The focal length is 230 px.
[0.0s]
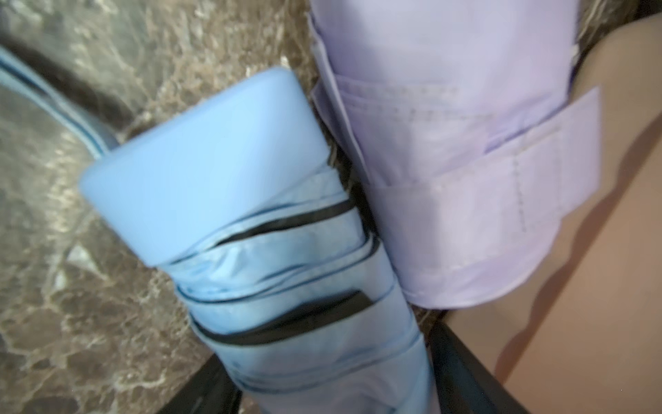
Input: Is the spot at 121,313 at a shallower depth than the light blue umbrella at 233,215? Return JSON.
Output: {"value": false}
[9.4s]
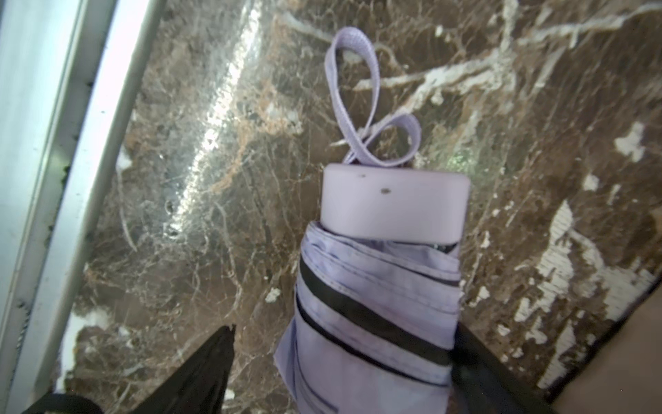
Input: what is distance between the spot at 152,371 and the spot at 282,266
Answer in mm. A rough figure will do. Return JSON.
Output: {"value_mm": 87}
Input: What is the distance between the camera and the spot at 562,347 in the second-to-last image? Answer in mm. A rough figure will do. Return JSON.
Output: {"value_mm": 100}
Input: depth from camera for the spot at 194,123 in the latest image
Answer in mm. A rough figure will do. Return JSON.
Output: {"value_mm": 91}
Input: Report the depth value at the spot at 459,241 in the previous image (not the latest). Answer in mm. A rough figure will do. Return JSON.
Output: {"value_mm": 69}
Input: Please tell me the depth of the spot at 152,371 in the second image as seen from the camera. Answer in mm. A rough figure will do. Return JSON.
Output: {"value_mm": 120}
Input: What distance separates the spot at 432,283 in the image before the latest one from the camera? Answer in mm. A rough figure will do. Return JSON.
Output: {"value_mm": 76}
